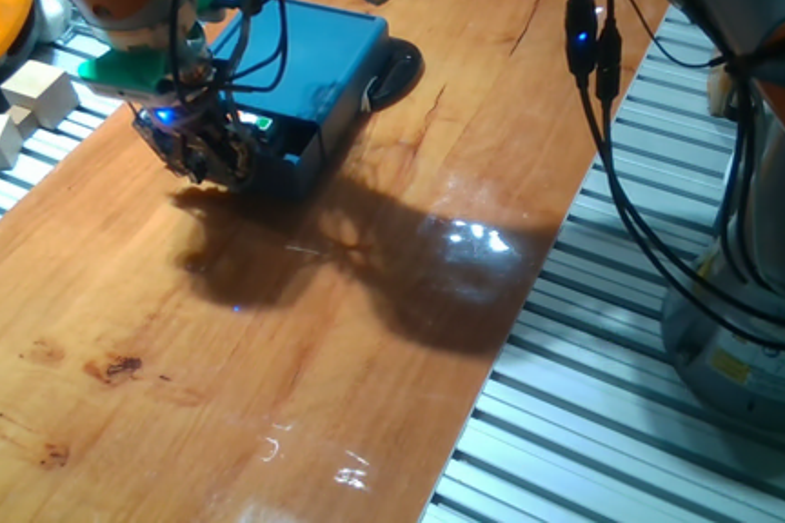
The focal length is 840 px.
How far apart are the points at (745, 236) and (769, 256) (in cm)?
2.6
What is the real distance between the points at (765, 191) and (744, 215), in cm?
2.6
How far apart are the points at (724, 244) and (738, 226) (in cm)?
2.2
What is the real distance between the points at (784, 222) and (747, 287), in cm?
6.3
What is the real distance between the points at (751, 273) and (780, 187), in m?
0.073
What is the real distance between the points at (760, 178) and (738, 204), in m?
0.028
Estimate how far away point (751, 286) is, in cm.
68.9
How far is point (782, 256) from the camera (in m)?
0.667
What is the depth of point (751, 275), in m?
0.686
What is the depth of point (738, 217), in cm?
69.9
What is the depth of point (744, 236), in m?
0.691
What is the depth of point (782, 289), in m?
0.669
